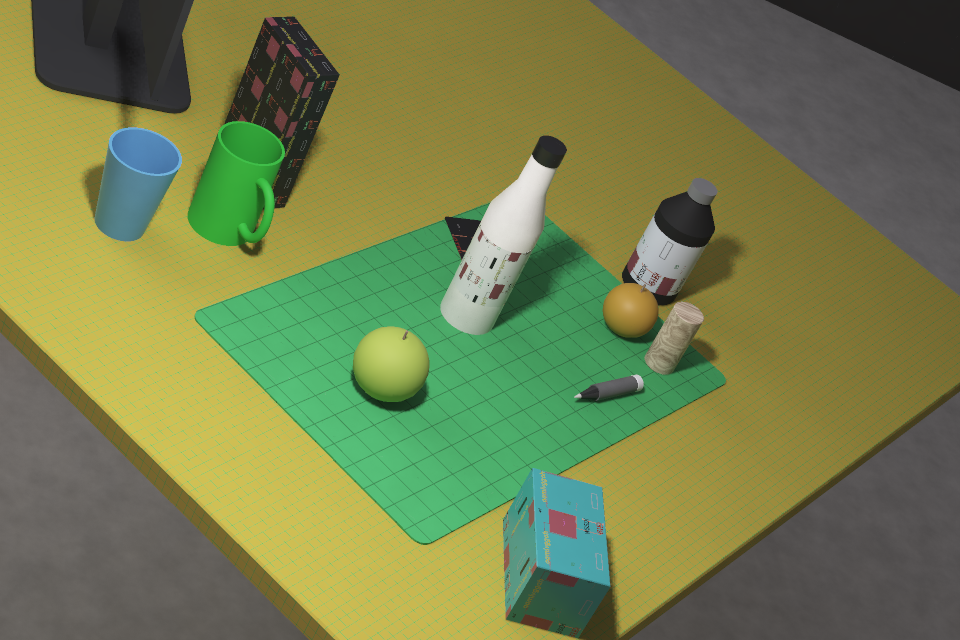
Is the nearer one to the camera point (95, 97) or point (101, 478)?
point (95, 97)

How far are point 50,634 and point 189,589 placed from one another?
9.23 inches

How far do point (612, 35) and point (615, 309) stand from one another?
0.647 m

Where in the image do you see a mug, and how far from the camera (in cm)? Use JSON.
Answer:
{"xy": [237, 185], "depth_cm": 205.0}

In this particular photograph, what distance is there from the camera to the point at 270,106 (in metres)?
2.116

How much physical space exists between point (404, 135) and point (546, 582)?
2.369 feet

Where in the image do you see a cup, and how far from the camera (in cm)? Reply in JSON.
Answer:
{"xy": [134, 181], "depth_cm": 198.5}

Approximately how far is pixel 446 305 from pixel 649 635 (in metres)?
1.305

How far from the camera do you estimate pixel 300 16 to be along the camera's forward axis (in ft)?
8.135

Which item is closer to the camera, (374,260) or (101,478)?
(374,260)

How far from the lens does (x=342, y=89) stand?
239.6 centimetres

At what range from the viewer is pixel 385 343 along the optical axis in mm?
1971

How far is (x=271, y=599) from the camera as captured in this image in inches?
70.74

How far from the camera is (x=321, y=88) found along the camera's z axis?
2.079m

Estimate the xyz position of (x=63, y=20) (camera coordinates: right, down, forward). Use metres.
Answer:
(-0.457, -0.329, 2.268)

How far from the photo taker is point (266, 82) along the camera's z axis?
2.117 metres

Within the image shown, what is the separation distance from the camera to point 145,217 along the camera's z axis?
202.8cm

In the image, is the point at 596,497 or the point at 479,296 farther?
the point at 479,296

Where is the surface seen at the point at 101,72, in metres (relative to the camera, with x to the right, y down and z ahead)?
(-0.407, -0.266, 2.222)
